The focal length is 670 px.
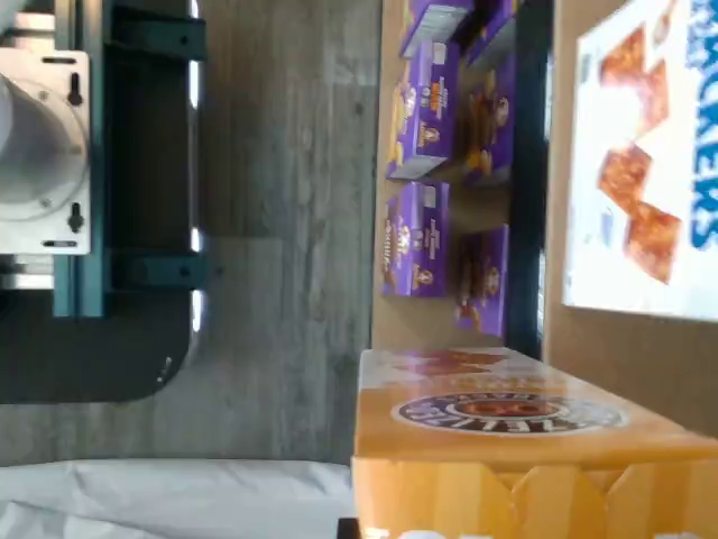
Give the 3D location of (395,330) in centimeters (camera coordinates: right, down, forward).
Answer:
(4.1, 7.4, 101.5)

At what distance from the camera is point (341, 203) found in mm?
1075

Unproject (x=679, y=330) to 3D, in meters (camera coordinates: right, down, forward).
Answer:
(0.169, 0.027, 0.371)

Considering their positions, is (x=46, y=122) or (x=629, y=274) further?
(x=46, y=122)

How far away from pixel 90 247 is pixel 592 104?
484 mm

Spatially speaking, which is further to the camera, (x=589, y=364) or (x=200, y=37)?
(x=200, y=37)

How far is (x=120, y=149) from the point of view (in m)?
0.710

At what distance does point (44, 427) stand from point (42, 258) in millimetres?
433

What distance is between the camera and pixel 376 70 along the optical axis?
42.66 inches

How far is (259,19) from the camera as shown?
1.059 meters

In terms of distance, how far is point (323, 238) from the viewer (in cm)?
107.1

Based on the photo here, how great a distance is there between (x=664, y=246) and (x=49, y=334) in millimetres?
617

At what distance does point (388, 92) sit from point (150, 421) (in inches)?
24.13

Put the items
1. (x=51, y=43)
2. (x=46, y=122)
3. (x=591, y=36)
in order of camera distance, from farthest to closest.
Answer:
(x=51, y=43), (x=46, y=122), (x=591, y=36)

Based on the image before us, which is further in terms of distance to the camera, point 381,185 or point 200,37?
point 381,185

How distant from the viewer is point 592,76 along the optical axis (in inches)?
13.43

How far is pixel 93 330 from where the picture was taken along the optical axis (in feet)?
2.300

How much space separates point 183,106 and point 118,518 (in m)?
0.622

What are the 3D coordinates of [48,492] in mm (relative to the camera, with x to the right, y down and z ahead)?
(-464, 305, 988)

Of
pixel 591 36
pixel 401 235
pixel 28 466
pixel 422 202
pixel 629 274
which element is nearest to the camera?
pixel 629 274

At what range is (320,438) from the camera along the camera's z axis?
1.068m

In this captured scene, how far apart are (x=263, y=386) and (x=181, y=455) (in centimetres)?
15.9

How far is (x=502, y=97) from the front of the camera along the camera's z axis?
87.6 cm
